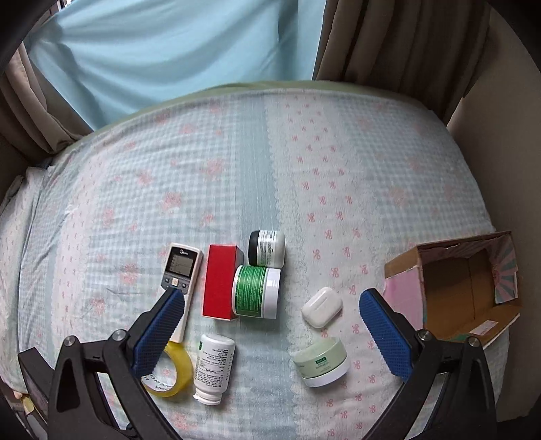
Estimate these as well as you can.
> Would a 50 mm slot accommodate the green label near (250,283) widthwise? True or false?
True.
> Guess how far the cardboard box near (438,283) is from the lens. (in millimetres) Use a full sentence.
From the lens, the cardboard box near (438,283) is about 268 mm away.
> What's the biggest dimension of the green label near (250,283)? (in millimetres) Use a full sentence.
The longest side of the green label near (250,283) is approximately 64 mm.
> Could you tell me how far apart the cardboard box near (438,283) and the green label near (250,283) really are? (in millimetres) Use a full sentence.
The straight-line distance between the cardboard box near (438,283) and the green label near (250,283) is 320 mm.
